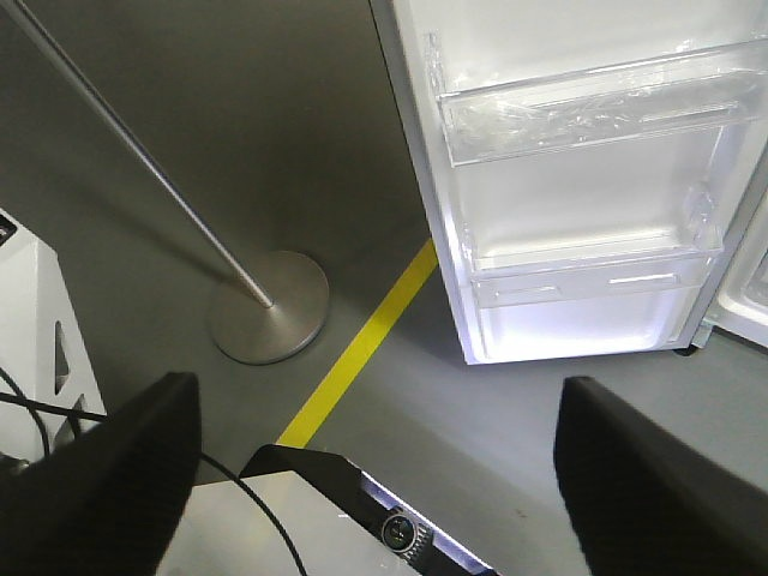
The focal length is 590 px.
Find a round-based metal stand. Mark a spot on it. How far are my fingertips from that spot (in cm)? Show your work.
Where the fingertips would meet: at (383, 421), depth ≈ 12.0 cm
Round-based metal stand: at (252, 333), depth ≈ 129.3 cm
Forward = object depth − fingertip depth = 129.3 − 12.0 = 117.3 cm
Right of the fingertips ≈ -28.5 cm
Down from the fingertips ≈ 10.0 cm
Straight-line distance = √(forward² + right² + down²) = √(117.3² + (-28.5)² + 10.0²) = 121.1 cm
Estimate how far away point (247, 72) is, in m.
1.85
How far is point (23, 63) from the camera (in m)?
2.27
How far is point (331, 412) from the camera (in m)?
1.18
